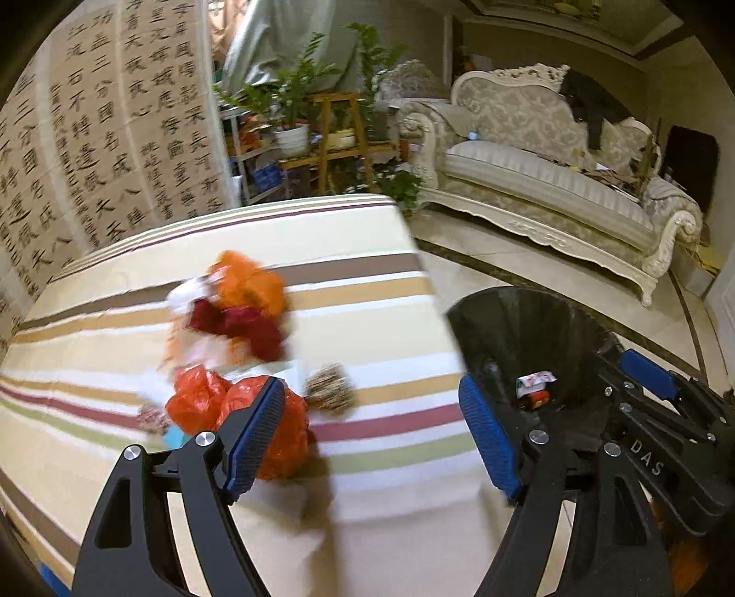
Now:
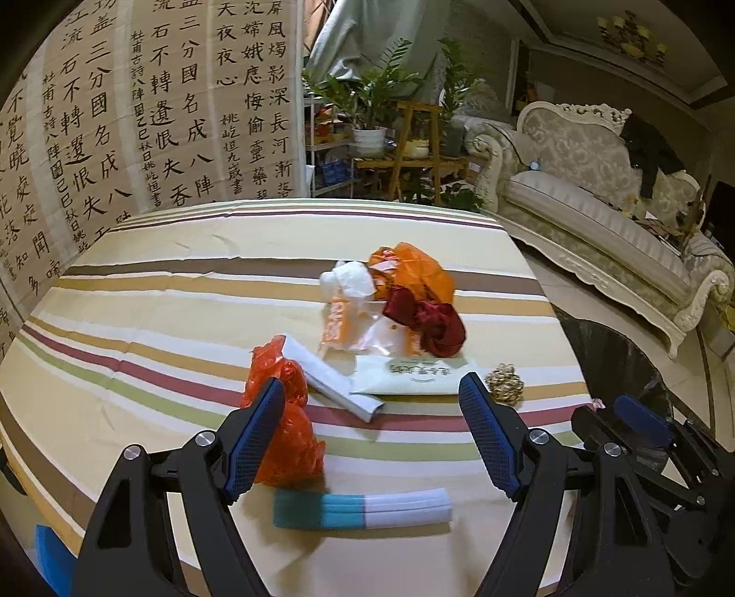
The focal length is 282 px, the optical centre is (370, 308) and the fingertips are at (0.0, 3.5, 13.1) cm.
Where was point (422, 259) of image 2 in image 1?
[239, 264]
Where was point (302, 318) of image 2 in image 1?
[160, 340]
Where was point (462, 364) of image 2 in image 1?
[283, 368]
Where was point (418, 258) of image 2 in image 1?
[234, 264]
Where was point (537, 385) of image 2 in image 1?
[379, 386]
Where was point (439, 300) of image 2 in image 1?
[258, 302]
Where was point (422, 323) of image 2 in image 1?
[228, 331]
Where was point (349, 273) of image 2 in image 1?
[180, 292]
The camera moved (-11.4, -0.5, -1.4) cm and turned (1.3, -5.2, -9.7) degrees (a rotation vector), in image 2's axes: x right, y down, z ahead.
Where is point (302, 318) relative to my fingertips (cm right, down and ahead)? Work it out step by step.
Match in image 1: (160, 340)
Lens distortion: too large to triangulate
Depth ≈ 23.1 cm
Right of the camera ≈ -5.8 cm
Down from the camera ≈ 0.8 cm
From the fingertips = (right, down, depth) - fingertips = (-5.8, 0.8, 23.1) - (0.0, 3.5, 13.1) = (-5.8, -2.7, 10.0) cm
Would the fingertips close on that exact spot? no
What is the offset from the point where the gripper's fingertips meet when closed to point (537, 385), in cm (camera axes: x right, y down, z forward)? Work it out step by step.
Match in image 1: (379, 386)
Lens distortion: too large to triangulate
Depth ≈ 18.4 cm
Right of the camera ≈ 12.8 cm
Down from the camera ≈ 5.9 cm
From the fingertips = (right, down, depth) - fingertips = (12.8, 5.9, 18.4) - (0.0, 3.5, 13.1) = (12.8, 2.4, 5.3) cm
Would the fingertips close on that exact spot? no
